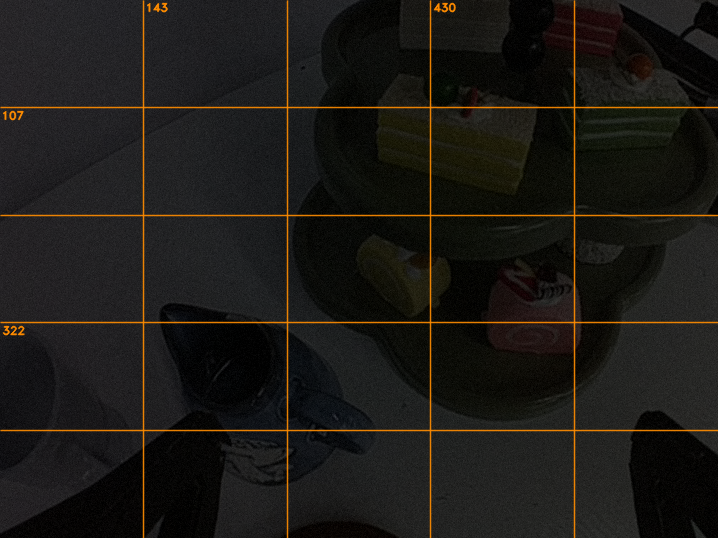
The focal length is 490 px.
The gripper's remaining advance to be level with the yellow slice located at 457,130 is 13 centimetres.
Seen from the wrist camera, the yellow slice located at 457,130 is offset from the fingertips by 1 centimetre to the right.
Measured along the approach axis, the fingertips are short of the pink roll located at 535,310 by 15 centimetres.
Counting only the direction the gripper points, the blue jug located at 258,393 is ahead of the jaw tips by 8 centimetres.
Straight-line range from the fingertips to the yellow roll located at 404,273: 19 centimetres.
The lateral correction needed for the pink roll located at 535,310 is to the right.
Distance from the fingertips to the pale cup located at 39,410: 28 centimetres.
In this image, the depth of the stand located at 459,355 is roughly 29 centimetres.
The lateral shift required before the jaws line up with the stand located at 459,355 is 2 centimetres to the right.
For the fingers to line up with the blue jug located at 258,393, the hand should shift 8 centimetres to the left.
